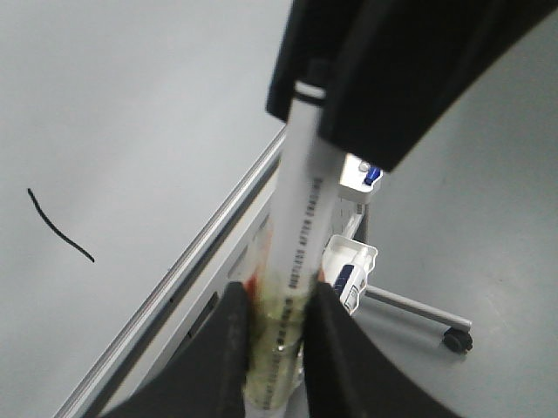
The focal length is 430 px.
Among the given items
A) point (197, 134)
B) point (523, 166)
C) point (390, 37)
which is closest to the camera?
point (390, 37)

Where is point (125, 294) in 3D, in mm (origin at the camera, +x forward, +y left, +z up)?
(286, 102, -68)

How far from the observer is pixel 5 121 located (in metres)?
0.184

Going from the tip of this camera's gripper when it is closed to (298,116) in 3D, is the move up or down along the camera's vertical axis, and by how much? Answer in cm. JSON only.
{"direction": "up", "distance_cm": 4.8}

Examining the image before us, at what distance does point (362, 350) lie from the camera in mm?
81

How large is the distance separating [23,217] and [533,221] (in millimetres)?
1423

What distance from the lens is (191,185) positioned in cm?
31.9

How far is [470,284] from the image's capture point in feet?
3.869

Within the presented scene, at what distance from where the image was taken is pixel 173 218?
31.0cm

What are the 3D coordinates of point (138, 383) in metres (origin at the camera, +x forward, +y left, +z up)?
(0.323, 0.105, -0.143)

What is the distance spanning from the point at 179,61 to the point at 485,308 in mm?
1111

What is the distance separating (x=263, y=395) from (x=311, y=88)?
0.077 m

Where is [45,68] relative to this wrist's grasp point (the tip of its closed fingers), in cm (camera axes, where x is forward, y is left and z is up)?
(7.8, 10.4, 8.8)

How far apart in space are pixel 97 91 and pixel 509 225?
1.352 meters

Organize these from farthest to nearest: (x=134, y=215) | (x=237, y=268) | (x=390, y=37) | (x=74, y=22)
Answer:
(x=237, y=268)
(x=134, y=215)
(x=74, y=22)
(x=390, y=37)

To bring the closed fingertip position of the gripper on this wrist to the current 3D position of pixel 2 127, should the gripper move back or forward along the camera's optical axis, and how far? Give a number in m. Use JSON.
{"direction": "forward", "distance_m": 0.067}

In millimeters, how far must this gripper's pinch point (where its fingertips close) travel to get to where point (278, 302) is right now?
19

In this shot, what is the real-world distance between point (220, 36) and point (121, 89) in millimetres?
97

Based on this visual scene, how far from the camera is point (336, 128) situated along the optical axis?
8.0 cm

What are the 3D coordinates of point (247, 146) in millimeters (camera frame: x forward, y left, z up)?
(380, 29, 40)

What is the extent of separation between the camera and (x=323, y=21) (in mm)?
89

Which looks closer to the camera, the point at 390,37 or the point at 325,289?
the point at 390,37

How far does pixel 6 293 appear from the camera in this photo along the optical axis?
0.207 m

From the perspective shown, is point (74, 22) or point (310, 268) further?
point (74, 22)

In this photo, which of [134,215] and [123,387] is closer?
[134,215]

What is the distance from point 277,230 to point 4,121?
0.151m

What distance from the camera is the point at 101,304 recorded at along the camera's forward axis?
0.268 meters
